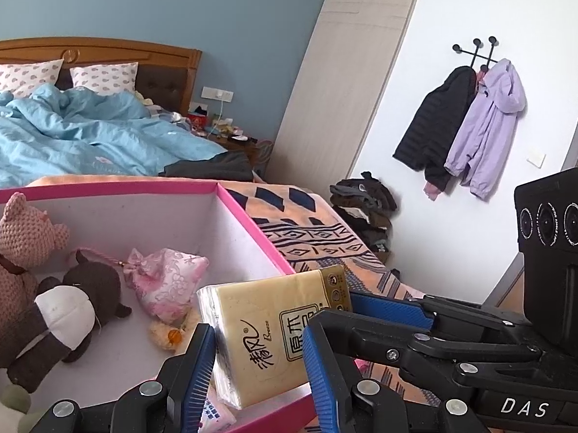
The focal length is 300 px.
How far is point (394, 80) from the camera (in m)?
1.475
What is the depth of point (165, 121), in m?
1.403
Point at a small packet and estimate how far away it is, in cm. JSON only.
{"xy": [216, 418], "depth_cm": 17.1}
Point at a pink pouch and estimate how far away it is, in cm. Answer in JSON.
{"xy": [166, 277], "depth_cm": 25.6}
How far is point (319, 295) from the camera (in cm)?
14.2
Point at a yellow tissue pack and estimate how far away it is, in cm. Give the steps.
Pixel: (269, 335)
Endpoints: (270, 278), (288, 390)
Apparent size = √((288 - 270)² + (390 - 278)²) = 113 px
Actual size ≈ 5.0 cm
Depth = focal length × actual size / apparent size = 300 × 5.0 / 113 = 13.3 cm
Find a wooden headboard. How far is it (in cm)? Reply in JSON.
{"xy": [73, 57], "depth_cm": 128.2}
